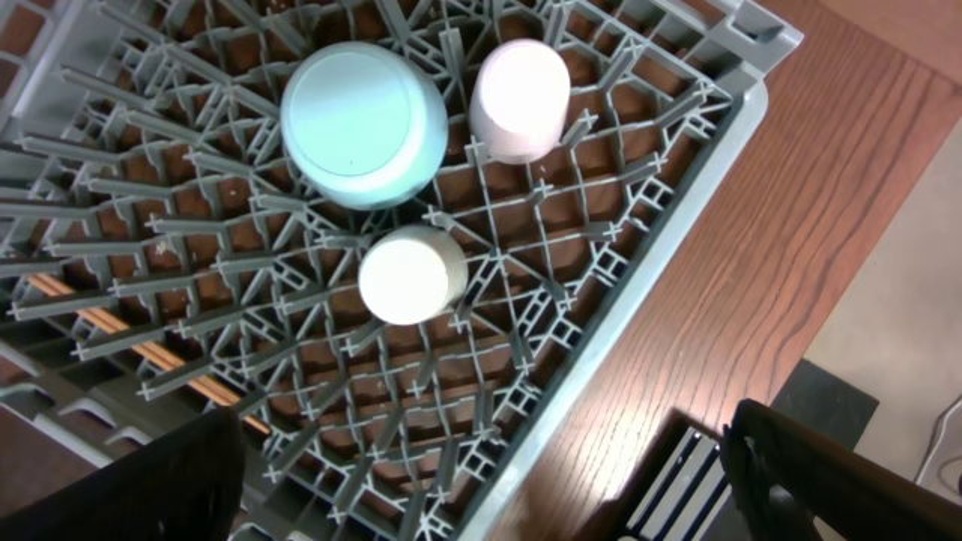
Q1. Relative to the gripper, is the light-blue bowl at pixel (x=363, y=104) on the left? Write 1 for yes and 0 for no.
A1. 1

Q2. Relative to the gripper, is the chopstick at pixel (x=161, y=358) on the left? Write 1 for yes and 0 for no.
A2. 1

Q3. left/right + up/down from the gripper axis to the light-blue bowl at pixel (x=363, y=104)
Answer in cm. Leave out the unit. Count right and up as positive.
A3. -7.6, 3.6

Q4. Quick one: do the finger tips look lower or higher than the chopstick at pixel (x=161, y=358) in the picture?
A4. lower

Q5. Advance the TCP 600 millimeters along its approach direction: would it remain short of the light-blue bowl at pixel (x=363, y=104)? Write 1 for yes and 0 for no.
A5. 0

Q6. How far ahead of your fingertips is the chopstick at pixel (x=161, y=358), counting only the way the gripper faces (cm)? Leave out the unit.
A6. 27.0

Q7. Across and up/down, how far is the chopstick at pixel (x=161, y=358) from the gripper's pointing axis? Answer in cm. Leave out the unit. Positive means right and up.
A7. -27.1, -17.0

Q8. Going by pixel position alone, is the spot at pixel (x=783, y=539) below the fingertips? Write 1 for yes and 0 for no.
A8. 1

